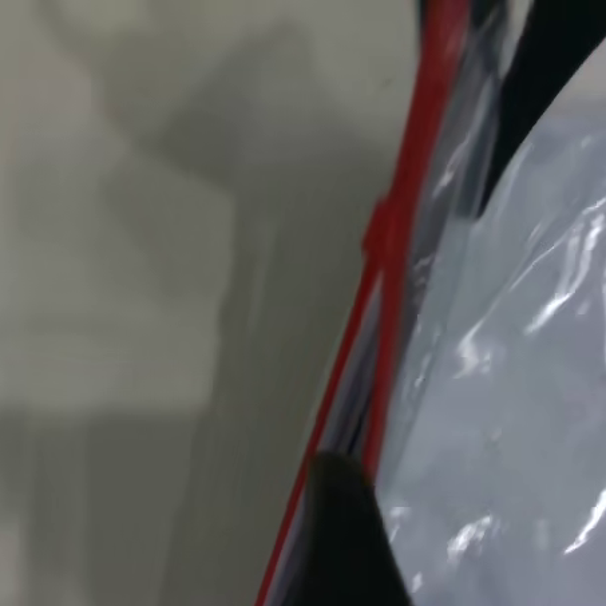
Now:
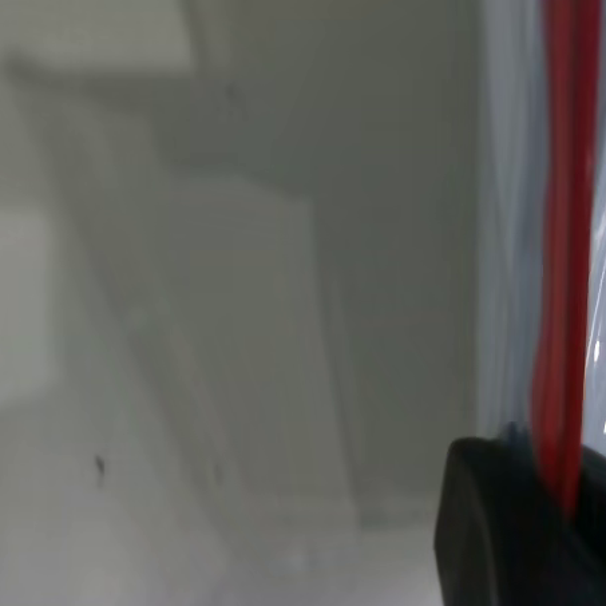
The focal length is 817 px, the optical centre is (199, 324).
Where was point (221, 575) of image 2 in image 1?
out of view
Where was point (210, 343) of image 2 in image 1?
out of view
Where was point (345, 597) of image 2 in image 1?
out of view
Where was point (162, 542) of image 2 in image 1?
out of view
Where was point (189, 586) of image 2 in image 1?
out of view
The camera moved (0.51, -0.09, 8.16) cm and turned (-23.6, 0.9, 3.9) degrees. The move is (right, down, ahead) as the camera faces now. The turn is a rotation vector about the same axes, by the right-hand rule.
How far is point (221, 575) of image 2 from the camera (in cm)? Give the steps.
In image 1: out of view, so can't triangulate
Depth by eye ≈ 21.3 cm
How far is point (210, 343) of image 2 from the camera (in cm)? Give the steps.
In image 1: out of view, so can't triangulate
Depth by eye ≈ 19.9 cm
